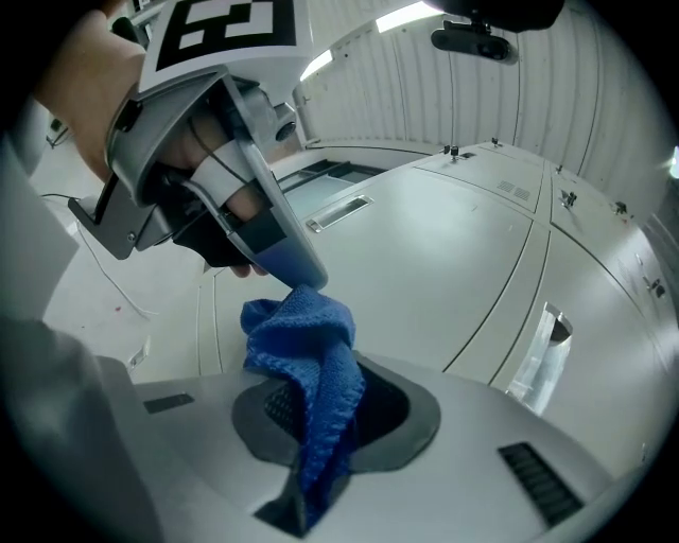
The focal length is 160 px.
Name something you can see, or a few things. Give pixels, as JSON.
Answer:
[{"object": "cloth", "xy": [315, 371]}]

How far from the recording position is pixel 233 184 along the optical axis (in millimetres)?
58

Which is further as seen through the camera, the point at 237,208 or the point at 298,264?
the point at 298,264

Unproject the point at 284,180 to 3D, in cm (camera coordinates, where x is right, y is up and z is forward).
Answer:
(-122.0, 197.4, 314.9)

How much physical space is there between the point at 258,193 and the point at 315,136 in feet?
16.173

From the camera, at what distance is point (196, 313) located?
17.9 centimetres

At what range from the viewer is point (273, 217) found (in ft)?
0.228

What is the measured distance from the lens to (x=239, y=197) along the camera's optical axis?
0.203 feet

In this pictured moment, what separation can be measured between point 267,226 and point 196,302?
0.751 feet

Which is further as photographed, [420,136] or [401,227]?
[420,136]

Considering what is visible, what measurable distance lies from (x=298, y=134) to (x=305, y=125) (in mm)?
296

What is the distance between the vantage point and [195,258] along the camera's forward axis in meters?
1.079

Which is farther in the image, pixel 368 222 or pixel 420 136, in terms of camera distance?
pixel 420 136

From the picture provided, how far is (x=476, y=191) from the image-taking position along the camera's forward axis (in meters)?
0.207

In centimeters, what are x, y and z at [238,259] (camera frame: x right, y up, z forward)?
(-7.6, 0.8, 10.8)

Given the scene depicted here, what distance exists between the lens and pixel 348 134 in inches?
105.58

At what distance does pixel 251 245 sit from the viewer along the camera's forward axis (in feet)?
0.242

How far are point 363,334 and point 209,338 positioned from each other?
0.175 m
